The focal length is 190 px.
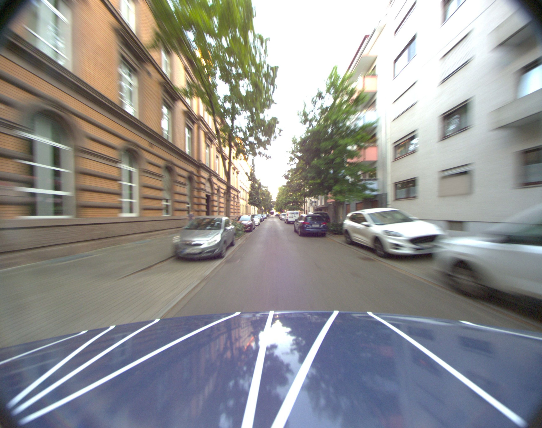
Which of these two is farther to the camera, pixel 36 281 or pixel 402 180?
pixel 402 180

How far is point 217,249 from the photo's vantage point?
20.7 ft

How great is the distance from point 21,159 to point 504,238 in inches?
413

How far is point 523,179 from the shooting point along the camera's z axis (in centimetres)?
644

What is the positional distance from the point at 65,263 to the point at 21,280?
155 centimetres

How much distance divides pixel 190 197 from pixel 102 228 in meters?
8.91

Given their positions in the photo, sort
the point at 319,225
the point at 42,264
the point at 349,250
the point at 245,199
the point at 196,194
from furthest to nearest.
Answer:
the point at 245,199, the point at 196,194, the point at 319,225, the point at 349,250, the point at 42,264

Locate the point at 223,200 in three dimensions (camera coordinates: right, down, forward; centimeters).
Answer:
(-648, -208, 2533)

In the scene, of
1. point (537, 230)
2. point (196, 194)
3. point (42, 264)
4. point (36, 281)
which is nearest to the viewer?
point (537, 230)

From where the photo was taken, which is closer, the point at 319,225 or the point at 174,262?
the point at 174,262

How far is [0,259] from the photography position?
462 cm

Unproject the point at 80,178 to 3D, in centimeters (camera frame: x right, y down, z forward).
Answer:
(-660, -128, 656)

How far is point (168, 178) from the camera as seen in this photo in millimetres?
12666

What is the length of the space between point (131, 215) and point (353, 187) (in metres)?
13.5

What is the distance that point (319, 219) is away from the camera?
12.0 meters

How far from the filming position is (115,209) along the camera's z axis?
7.87 meters

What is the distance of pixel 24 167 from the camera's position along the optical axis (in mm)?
5356

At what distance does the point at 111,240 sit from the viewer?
25.6 ft

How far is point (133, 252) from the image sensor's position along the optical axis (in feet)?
24.4

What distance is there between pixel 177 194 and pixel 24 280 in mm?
9273

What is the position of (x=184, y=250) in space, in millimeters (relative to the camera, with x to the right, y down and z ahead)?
(-2712, 1077, 5931)

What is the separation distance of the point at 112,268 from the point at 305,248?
6.91 m

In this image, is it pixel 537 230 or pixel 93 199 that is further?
pixel 93 199
